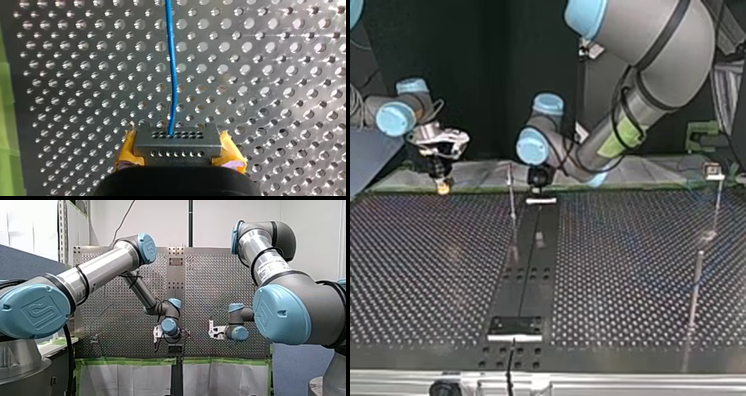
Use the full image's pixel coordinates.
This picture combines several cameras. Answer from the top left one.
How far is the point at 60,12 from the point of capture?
9.57 inches

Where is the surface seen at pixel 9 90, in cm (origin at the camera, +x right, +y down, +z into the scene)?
(-18.7, -1.6, 28.0)

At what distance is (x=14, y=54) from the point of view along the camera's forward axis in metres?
0.265

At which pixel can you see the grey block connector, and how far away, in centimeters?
(178, 141), 11.4 centimeters

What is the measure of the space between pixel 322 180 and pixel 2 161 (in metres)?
0.374

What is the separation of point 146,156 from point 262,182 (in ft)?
0.613

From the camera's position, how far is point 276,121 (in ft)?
0.778

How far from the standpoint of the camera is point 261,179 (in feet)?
0.843

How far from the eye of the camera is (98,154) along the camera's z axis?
284mm

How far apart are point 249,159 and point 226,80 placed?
87 millimetres

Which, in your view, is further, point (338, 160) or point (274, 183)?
point (274, 183)

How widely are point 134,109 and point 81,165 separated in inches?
4.04

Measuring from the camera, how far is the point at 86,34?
0.245m

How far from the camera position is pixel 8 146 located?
0.999ft

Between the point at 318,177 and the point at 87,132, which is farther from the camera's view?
the point at 87,132

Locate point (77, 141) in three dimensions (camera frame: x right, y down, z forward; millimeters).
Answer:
(-111, 42, 284)

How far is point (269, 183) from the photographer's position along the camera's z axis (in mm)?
257
